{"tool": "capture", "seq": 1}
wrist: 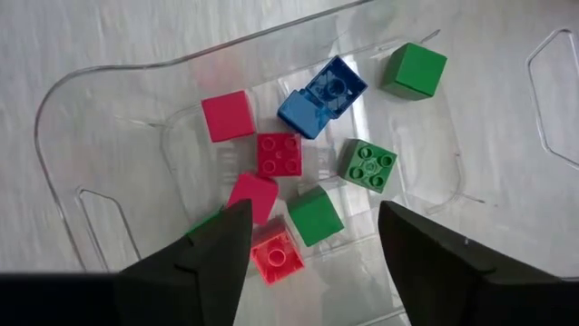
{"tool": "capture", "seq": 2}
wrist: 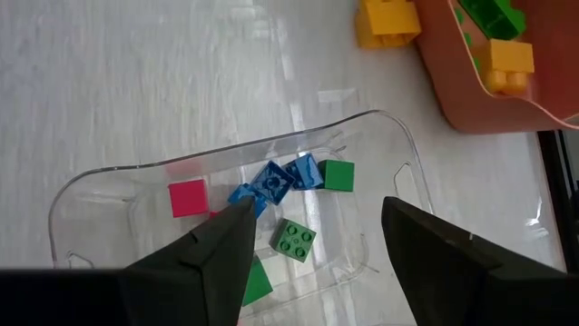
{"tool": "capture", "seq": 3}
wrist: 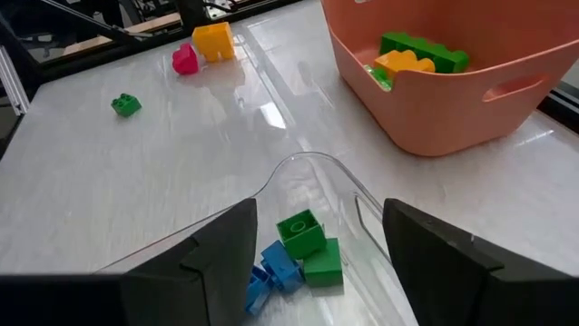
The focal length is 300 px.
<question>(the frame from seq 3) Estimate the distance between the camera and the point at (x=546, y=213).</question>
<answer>26.5cm</answer>
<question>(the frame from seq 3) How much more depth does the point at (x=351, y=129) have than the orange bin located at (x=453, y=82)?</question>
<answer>14.6cm</answer>
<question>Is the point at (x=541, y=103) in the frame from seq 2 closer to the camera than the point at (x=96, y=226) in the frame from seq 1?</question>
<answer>No</answer>
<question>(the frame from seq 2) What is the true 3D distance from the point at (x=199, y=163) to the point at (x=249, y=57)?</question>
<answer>13.8cm</answer>
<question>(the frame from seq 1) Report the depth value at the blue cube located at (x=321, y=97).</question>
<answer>20.7cm</answer>
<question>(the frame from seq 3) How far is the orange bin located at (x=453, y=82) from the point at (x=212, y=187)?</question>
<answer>27.0cm</answer>
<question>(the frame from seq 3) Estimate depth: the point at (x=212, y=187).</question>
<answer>35.4cm</answer>
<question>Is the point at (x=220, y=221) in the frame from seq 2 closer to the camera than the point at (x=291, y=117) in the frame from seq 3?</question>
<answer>Yes</answer>
